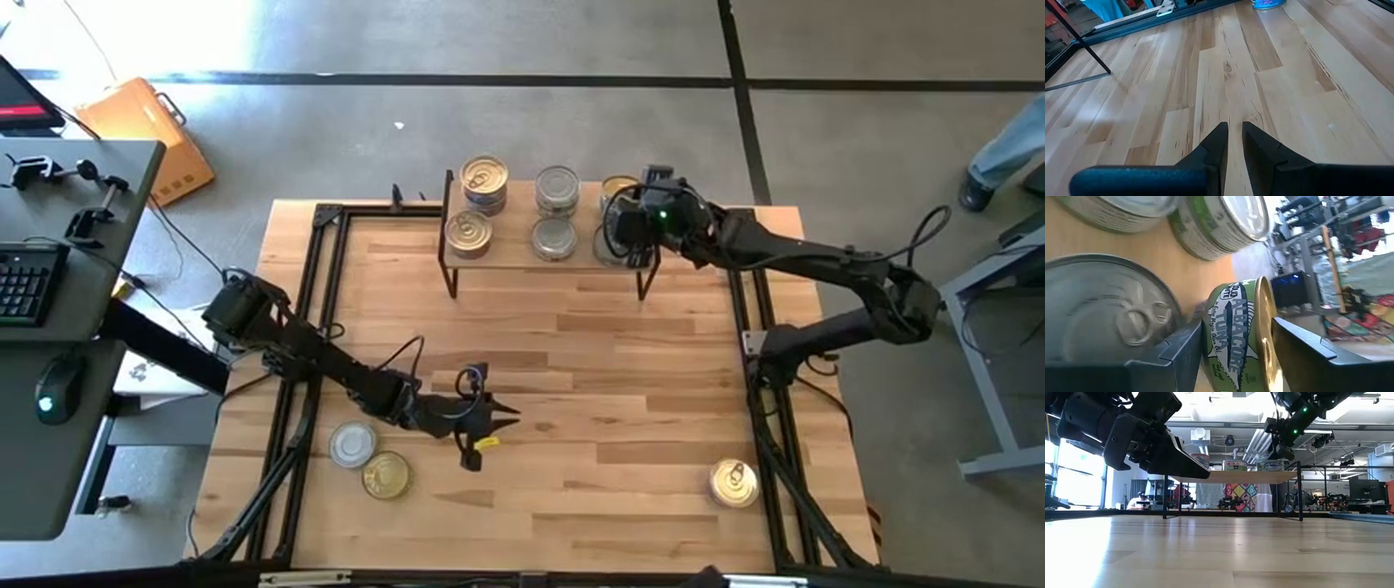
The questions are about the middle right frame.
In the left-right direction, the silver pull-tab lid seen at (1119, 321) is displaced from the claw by 6.4 cm left.
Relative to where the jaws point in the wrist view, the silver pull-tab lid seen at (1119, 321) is 1.1 cm up.
